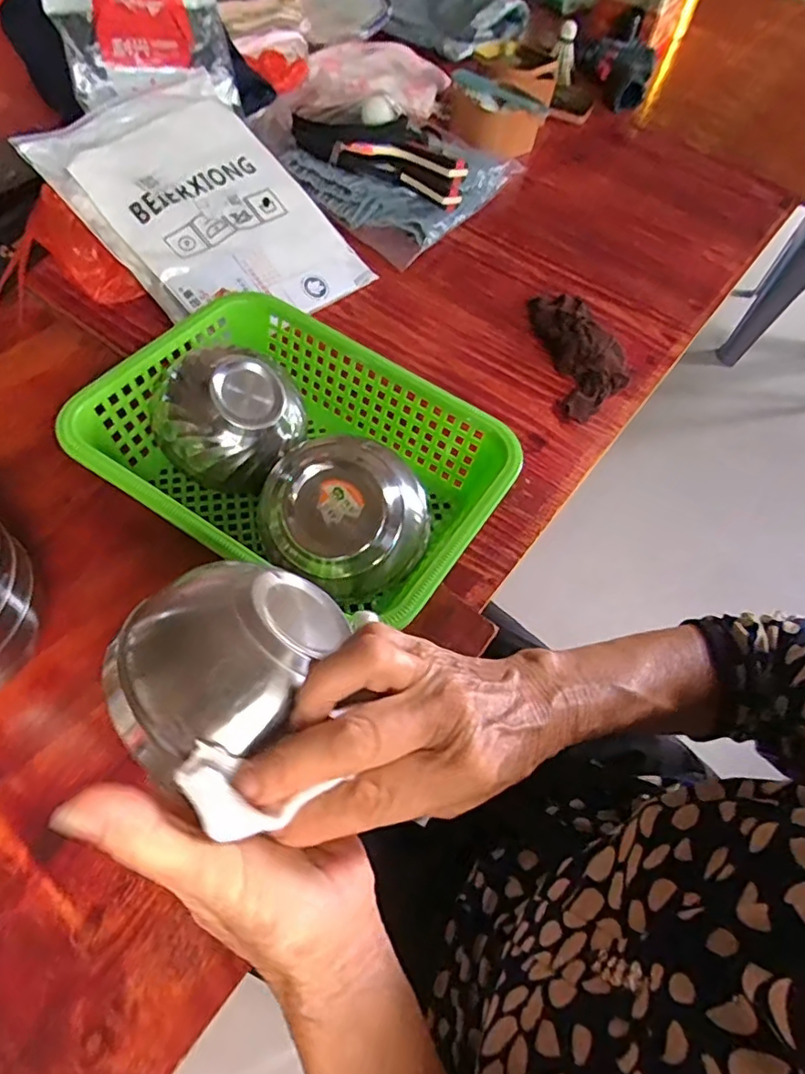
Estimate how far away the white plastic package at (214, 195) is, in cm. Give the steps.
Opposite edges: (12, 140), (374, 279)
True span: about 41.2 cm
Span in pixels = sqrt((374 - 12)^2 + (279 - 140)^2) = 388 px
Focal length: about 590 px
Depth = focal length * true span / span in pixels = 590 * 41.2 / 388 = 62.6 cm
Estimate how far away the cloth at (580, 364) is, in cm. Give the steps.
Opposite edges: (540, 296), (583, 423)
True span: about 14.4 cm
Span in pixels = sqrt((583 - 540)^2 + (423 - 296)^2) = 134 px
Depth = focal length * true span / span in pixels = 590 * 14.4 / 134 = 63.4 cm
